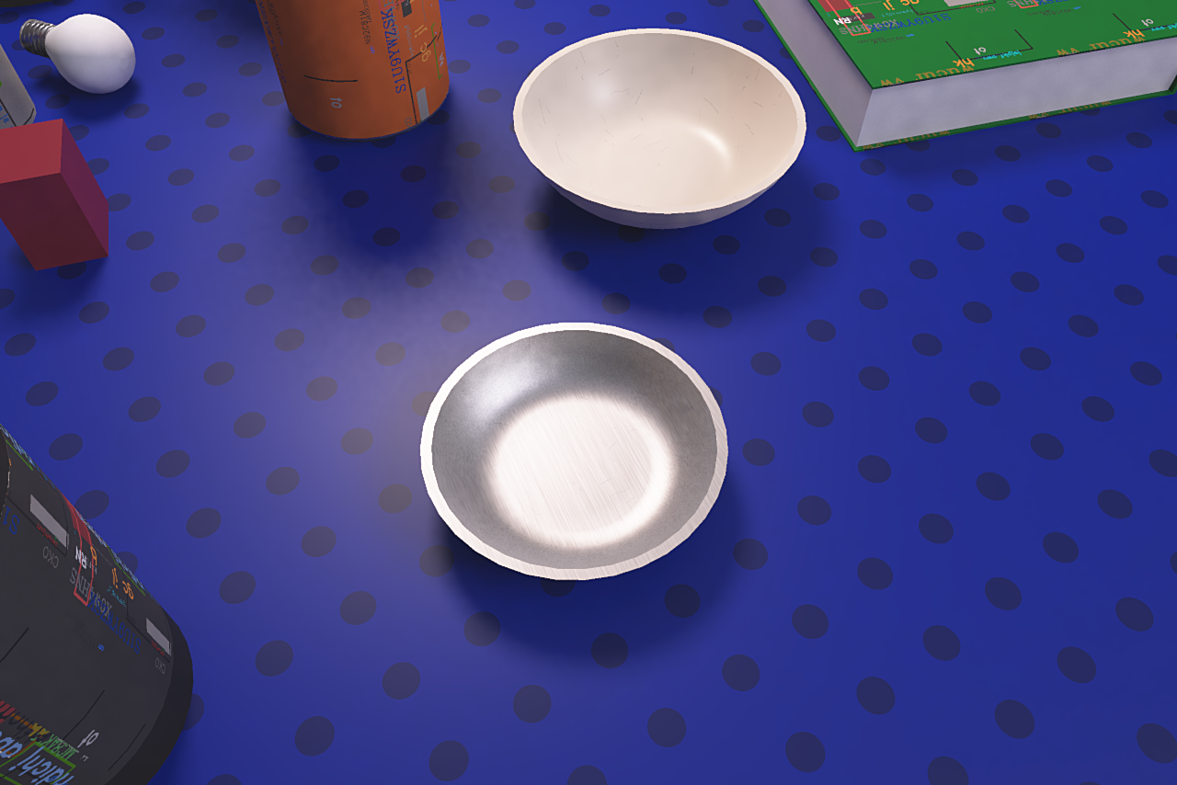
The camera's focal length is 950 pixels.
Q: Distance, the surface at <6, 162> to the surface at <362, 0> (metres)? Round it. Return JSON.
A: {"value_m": 0.13}
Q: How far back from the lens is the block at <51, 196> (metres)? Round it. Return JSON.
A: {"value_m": 0.31}
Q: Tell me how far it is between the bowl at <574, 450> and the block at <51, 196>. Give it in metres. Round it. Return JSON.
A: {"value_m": 0.19}
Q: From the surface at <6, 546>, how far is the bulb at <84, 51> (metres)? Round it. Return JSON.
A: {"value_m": 0.27}
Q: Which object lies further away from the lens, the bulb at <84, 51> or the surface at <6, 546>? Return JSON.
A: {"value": "bulb at <84, 51>"}
